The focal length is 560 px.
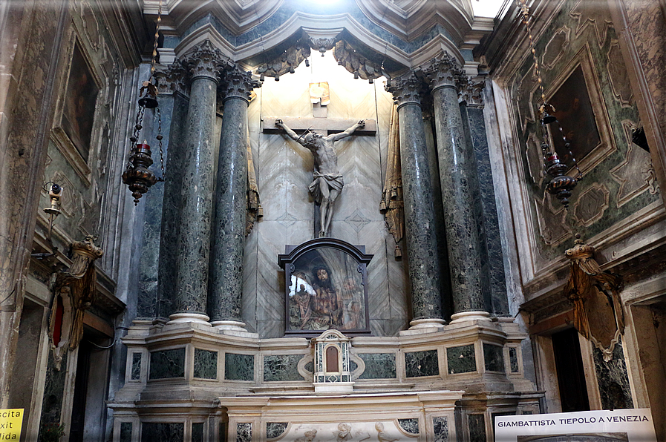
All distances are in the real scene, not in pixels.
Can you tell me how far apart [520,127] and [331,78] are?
3.63m

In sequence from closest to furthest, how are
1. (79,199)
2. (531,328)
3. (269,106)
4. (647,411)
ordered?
(647,411) < (79,199) < (531,328) < (269,106)

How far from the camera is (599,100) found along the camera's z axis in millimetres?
6961

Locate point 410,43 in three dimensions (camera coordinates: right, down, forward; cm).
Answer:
(132, -301, 955)

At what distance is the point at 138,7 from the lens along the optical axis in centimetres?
866

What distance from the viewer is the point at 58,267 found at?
19.0 ft

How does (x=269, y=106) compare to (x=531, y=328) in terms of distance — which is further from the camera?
(x=269, y=106)

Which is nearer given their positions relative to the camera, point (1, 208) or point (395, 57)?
point (1, 208)

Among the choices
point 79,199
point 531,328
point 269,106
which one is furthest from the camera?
point 269,106

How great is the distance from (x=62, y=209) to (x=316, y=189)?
4.15 metres

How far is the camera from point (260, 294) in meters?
9.05

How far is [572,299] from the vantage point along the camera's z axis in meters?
6.83

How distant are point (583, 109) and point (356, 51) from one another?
12.6 feet

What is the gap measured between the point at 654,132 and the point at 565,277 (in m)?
3.02

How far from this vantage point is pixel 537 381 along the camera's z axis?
316 inches

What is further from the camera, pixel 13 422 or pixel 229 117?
pixel 229 117

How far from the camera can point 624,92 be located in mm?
6418

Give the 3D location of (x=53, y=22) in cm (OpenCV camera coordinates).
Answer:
(-247, -175, 497)

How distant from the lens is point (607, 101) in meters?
6.80

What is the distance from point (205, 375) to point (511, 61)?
6844 mm

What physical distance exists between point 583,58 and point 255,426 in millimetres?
6071

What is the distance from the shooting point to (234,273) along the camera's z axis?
8031mm

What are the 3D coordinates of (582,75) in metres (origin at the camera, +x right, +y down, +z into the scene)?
(3.24, -1.90, 7.34)
